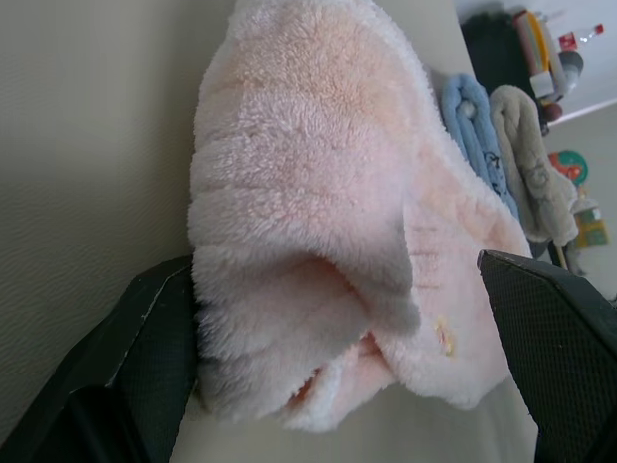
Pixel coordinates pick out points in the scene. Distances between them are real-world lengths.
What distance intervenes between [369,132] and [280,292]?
0.044m

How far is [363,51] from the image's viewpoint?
96 millimetres

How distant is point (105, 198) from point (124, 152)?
12 millimetres

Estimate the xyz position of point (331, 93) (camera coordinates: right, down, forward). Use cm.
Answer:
(0.5, -3.1, 8.7)

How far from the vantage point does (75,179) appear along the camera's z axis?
0.262ft

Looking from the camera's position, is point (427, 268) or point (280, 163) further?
point (427, 268)

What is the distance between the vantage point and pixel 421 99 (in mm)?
129

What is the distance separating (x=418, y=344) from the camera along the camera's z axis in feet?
0.380

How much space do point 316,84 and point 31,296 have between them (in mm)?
69

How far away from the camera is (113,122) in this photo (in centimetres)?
8.8

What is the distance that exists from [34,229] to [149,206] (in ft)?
0.075

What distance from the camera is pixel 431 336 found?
127 millimetres

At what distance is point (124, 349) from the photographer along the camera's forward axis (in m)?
0.060

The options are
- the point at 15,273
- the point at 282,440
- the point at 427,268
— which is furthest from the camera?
the point at 427,268

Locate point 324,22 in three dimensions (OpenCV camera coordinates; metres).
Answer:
(0.004, -0.047, 0.088)

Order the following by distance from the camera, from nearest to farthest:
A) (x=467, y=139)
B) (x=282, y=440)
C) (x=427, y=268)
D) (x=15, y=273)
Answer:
1. (x=15, y=273)
2. (x=282, y=440)
3. (x=427, y=268)
4. (x=467, y=139)

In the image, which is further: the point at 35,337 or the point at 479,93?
the point at 479,93

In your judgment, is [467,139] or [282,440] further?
[467,139]

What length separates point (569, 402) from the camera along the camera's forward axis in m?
0.065

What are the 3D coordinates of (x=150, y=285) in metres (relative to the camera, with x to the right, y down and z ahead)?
(-0.029, 0.010, 0.072)

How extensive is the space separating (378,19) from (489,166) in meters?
0.291

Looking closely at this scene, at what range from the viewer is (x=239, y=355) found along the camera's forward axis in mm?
79

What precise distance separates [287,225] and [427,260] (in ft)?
0.272
